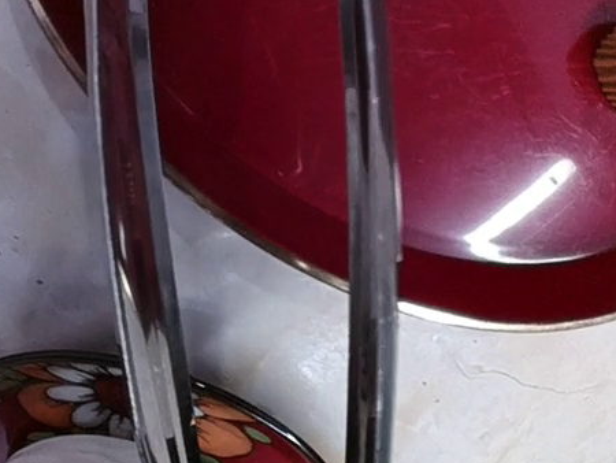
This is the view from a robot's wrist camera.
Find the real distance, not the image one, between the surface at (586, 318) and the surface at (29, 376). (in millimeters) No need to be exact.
About 158 millimetres apart.
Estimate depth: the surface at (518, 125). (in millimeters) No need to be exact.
Looks like 127 millimetres.
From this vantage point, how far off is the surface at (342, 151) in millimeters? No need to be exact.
I'd say 123 millimetres.
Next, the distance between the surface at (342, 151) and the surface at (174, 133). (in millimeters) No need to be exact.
They're about 43 millimetres apart.
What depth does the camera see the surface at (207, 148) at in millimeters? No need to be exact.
It's roughly 112 millimetres from the lens.
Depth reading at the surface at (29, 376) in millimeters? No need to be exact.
Looks like 118 millimetres.
